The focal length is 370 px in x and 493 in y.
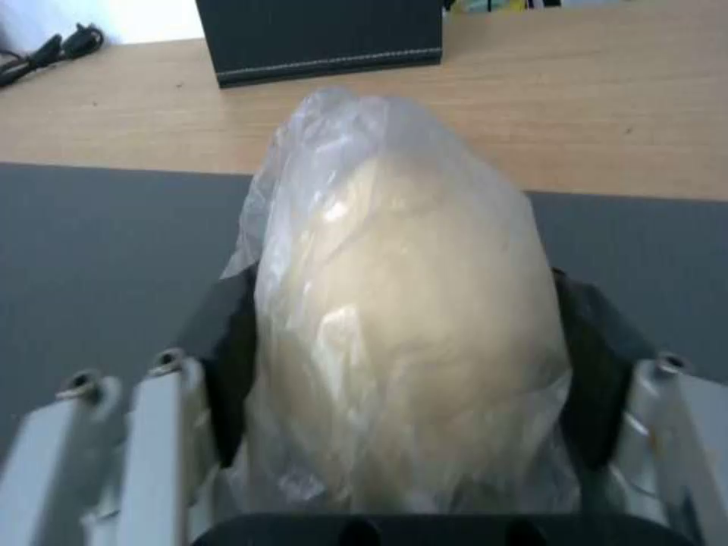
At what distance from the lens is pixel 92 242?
0.215 m

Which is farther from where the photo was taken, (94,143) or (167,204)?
(94,143)

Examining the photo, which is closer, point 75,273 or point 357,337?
point 357,337

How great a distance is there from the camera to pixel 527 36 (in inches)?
12.78

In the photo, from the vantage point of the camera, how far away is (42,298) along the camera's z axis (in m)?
0.190

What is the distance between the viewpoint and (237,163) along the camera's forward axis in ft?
0.813

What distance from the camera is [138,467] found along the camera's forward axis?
0.062 m

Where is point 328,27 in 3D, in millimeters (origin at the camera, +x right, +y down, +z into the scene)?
(-28, -146, 294)

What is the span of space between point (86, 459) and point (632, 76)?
339mm

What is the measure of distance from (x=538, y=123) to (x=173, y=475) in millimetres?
249

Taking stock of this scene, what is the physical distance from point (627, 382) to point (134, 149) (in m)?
0.331

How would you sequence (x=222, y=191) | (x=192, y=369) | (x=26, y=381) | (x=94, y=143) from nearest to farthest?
(x=192, y=369)
(x=26, y=381)
(x=222, y=191)
(x=94, y=143)

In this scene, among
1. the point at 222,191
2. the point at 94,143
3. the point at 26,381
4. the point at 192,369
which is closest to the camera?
the point at 192,369

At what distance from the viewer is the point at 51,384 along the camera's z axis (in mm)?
155

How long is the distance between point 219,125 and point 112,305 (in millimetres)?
150

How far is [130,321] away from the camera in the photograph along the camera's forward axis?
17.2 cm

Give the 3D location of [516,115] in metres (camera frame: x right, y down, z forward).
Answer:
(0.102, -0.079, 0.246)

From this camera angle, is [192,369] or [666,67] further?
[666,67]

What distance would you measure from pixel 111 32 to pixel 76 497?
2.052 ft

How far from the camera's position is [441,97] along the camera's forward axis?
0.890 ft

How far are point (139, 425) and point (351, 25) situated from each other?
0.280 meters

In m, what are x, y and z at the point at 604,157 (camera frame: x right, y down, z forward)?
(0.137, -0.049, 0.207)

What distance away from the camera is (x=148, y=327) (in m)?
0.168
